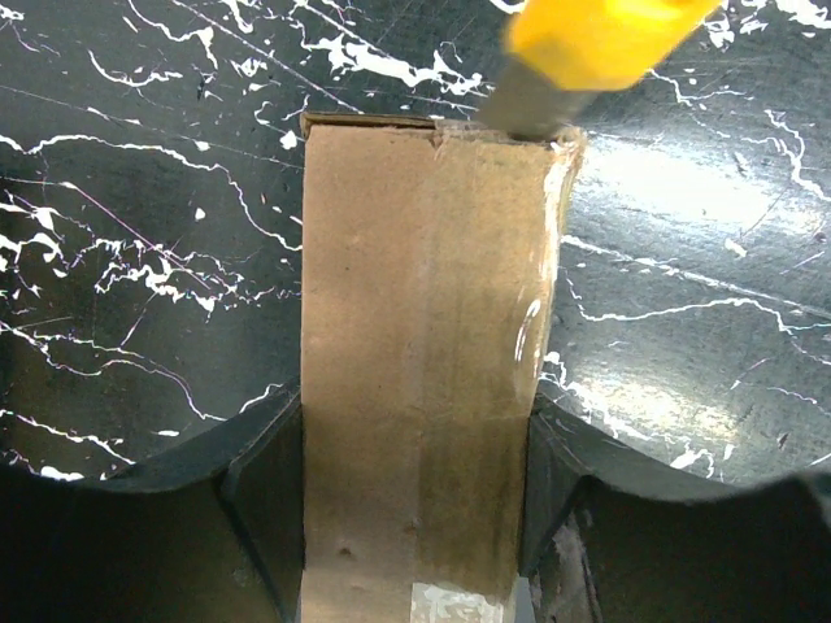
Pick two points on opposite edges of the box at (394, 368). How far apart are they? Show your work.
True span ~ 5.1 cm
Edge pixels: (301, 368), (539, 368)
Span in the image = 539 - 301 = 238 px
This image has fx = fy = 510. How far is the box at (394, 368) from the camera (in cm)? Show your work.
Distance from the camera = focal length * true span / span in the image = 510 * 5.1 / 238 = 10.9 cm
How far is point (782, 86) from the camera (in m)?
0.162
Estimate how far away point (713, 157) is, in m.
0.170
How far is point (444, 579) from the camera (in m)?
0.118
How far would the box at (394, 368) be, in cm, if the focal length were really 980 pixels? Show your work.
Distance from the camera = focal length * true span / span in the image = 980 * 5.1 / 238 = 21.0 cm
